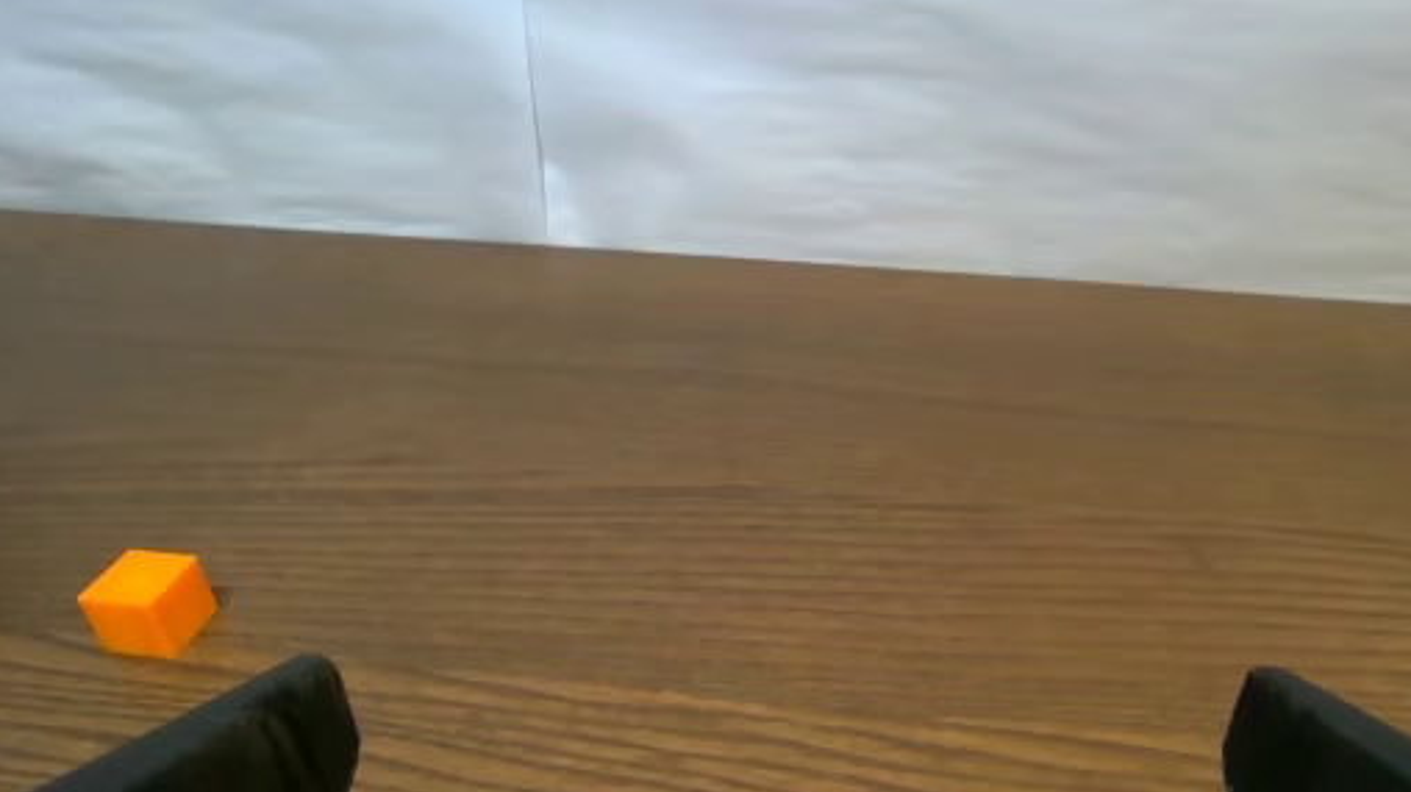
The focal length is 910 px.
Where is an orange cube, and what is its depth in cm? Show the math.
Position in the image: (151, 596)
Endpoints: (124, 553), (175, 655)
Apparent size = √((175 - 124)² + (655 - 553)²) = 114 px
Actual size ≈ 4.2 cm
Depth = focal length · actual size / apparent size = 910 · 4.2 / 114 = 33.5 cm
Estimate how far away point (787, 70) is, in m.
0.571
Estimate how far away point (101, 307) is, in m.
0.552
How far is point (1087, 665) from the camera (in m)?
0.331
